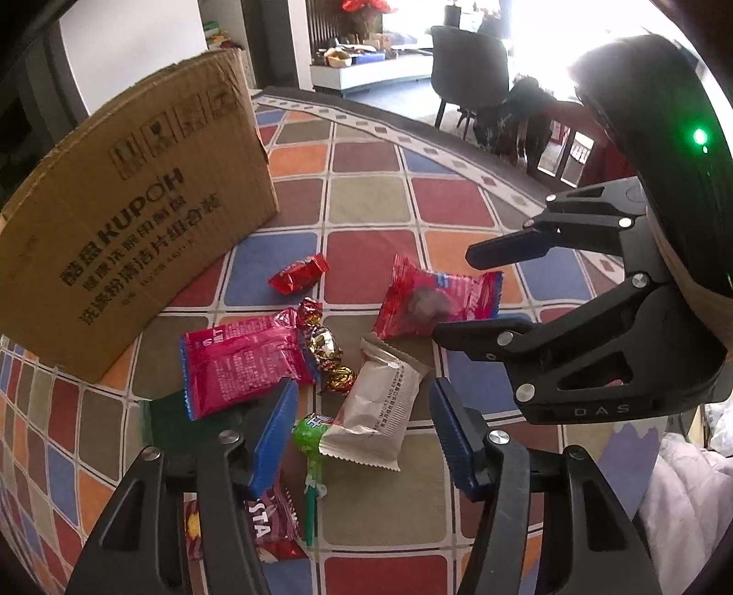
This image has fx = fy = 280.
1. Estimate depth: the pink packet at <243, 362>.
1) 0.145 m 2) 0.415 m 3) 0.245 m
1
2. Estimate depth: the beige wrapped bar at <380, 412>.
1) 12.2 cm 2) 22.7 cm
1
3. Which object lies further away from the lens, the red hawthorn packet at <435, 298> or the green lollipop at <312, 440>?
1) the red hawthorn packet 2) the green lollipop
1
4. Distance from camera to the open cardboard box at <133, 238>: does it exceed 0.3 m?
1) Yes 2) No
2
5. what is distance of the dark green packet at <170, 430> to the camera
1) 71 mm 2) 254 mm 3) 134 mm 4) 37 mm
3
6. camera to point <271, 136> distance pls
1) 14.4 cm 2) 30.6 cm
2
